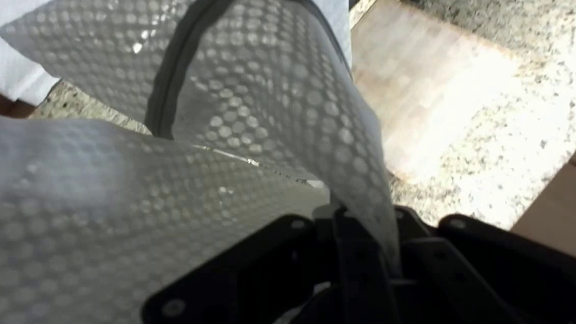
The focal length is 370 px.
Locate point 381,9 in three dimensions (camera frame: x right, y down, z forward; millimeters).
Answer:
(261, -428, 1048)

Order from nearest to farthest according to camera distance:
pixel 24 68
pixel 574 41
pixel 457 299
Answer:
pixel 457 299 → pixel 24 68 → pixel 574 41

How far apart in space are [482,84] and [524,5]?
0.240 metres

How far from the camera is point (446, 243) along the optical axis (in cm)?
10.3

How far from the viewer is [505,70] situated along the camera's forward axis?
88.5 centimetres

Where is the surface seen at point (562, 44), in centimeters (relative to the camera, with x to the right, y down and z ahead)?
(63.7, -27.2, 86.9)

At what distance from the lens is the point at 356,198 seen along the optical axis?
0.118 metres

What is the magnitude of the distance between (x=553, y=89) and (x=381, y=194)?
3.072 ft

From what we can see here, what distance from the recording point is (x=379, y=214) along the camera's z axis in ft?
0.378

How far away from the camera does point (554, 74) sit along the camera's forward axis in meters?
0.852

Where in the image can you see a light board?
(428, 82)

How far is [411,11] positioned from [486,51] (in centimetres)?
22.9

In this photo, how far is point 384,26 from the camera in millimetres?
1026

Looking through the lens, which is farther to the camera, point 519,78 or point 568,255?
point 519,78

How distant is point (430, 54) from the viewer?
3.143 ft

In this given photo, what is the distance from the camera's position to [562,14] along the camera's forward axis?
89.0 cm

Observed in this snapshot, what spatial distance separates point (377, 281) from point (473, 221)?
5.1 cm

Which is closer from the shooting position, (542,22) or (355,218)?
(355,218)
